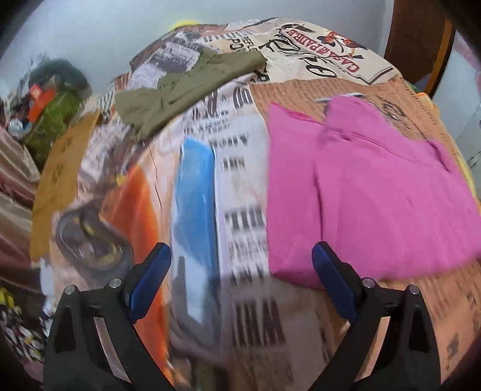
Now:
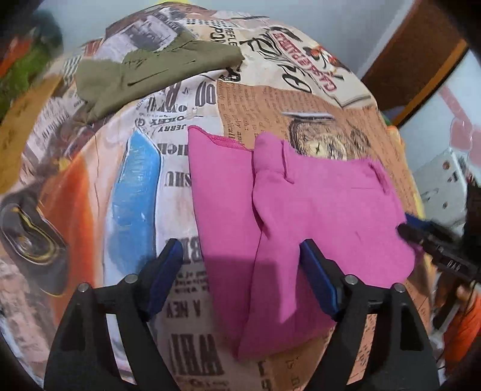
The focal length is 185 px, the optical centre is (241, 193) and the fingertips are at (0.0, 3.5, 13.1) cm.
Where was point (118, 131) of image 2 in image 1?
[170, 140]
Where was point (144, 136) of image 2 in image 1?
[195, 139]
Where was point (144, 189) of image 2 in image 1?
[203, 179]
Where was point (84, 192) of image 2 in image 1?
[146, 195]
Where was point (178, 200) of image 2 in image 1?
[234, 181]
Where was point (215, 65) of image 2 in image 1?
[243, 70]
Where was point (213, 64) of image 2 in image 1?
[241, 70]
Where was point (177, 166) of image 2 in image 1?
[230, 155]
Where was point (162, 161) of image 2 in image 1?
[215, 154]
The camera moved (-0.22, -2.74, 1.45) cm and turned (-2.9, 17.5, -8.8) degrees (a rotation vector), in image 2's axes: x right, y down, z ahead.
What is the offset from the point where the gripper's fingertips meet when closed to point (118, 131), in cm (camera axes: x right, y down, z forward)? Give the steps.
In image 1: (170, 140)
Lens distortion: too large to triangulate
Depth ≈ 17.7 cm
Right of the camera ≈ -14.7 cm
Down from the camera ≈ -7.4 cm
From the fingertips = (right, down, depth) - fingertips = (-14.7, -7.4, 17.7) - (0.0, 3.5, 13.1) = (-14.7, -10.9, 4.6) cm
Between the fingers? no
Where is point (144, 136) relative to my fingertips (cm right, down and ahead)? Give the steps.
In image 1: (195, 139)
Lens distortion: too large to triangulate
Depth ≈ 17.1 cm
Right of the camera ≈ -10.3 cm
Down from the camera ≈ -6.1 cm
From the fingertips = (right, down, depth) - fingertips = (-10.3, -6.1, 17.1) - (0.0, 3.5, 13.1) = (-10.3, -9.6, 4.0) cm
Between the fingers? no
